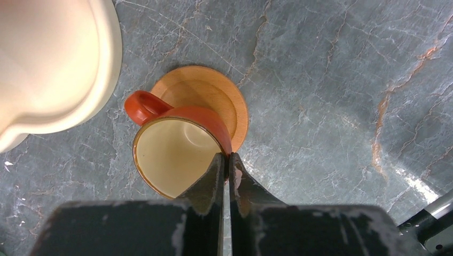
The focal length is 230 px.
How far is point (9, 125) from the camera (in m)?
0.204
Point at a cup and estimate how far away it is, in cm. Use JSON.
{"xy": [183, 135], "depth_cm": 17.0}
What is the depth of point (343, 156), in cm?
20.7
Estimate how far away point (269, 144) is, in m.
0.208
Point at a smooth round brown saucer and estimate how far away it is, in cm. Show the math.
Position in the image: (192, 85)
Edges: (170, 71), (247, 126)
Size in the image = sqrt((247 - 170)^2 + (126 - 71)^2) = 95 px
Actual size ≈ 7.9 cm
Distance from the camera = focal length * actual size / size in the image = 230 * 7.9 / 95 = 19.1 cm
